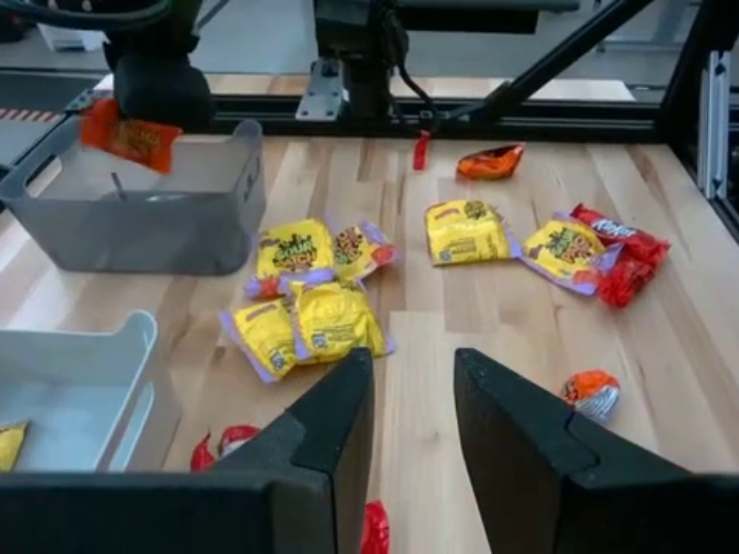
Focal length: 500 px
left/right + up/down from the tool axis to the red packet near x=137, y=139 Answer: Left: 16.4 centimetres; up: 3.2 centimetres
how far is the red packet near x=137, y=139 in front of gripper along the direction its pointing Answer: About 24.3 centimetres
